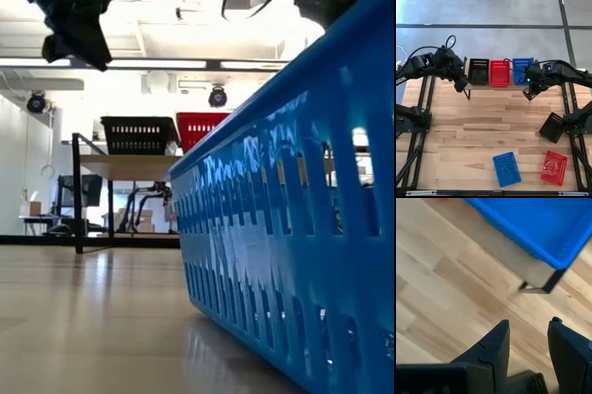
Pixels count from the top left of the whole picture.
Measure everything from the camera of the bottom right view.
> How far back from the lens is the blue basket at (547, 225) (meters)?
roughly 0.209 meters
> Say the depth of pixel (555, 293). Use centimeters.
roughly 36.8 centimeters
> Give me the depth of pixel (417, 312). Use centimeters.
roughly 35.5 centimeters
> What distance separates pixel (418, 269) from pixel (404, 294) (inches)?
roughly 2.1 inches
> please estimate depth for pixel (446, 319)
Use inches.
roughly 14.1 inches
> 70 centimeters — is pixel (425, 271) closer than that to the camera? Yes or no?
yes
